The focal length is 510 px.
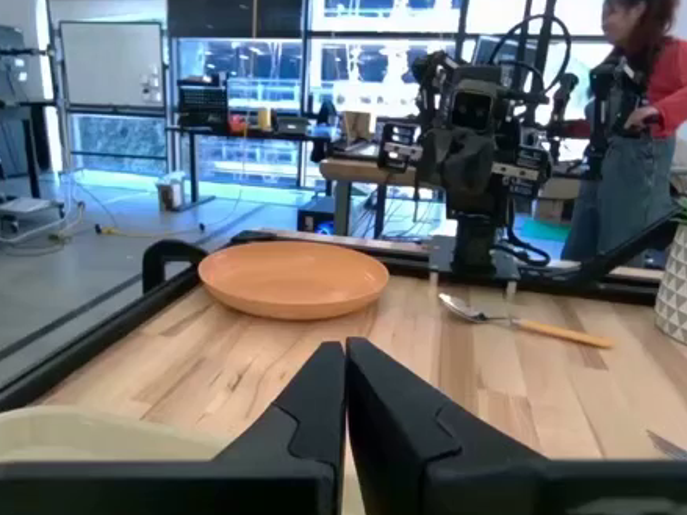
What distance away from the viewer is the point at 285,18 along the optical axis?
14.181 ft

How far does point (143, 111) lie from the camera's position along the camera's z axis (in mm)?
4597

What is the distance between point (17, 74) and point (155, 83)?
125.3cm

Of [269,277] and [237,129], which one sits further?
[237,129]

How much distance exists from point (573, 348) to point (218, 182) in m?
4.49

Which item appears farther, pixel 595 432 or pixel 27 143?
pixel 27 143

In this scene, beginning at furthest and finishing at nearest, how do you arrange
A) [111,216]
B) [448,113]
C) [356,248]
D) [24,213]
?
1. [111,216]
2. [24,213]
3. [356,248]
4. [448,113]

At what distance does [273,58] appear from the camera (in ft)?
14.44

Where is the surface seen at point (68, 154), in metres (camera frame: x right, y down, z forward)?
(-2.644, -0.993, 4.634)

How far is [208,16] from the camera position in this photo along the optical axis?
14.462ft

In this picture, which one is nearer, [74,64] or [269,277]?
[269,277]

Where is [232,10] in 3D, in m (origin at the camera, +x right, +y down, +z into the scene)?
(-0.976, -2.146, 4.374)

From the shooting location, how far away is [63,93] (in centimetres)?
461.1

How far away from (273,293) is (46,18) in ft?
17.25

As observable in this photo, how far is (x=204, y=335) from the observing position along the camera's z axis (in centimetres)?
53.4

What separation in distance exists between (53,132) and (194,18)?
167.0 centimetres

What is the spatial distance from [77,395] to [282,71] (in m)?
4.38

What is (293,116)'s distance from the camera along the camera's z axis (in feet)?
12.36

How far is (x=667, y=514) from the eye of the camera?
0.124 feet

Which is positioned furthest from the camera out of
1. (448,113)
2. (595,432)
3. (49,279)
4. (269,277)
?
(49,279)

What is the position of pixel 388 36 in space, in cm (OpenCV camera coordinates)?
(35.2, -179.0, 421.8)

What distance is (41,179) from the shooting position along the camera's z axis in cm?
440.4

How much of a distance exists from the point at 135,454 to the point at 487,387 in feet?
1.03
